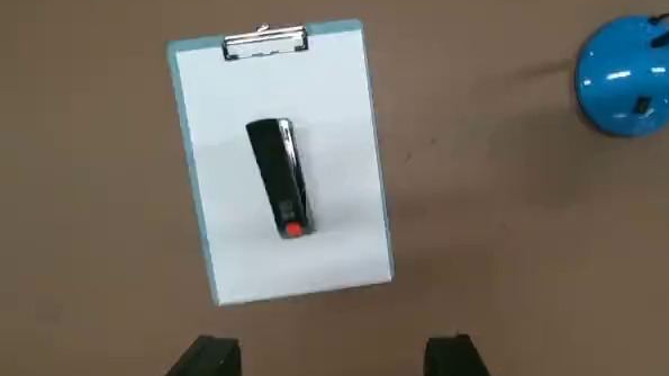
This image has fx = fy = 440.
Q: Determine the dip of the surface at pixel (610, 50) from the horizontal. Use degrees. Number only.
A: 15
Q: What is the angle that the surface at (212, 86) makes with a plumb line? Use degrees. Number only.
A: 89
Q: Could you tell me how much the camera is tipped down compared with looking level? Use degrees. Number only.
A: 85
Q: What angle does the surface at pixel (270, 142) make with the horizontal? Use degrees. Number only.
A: 5
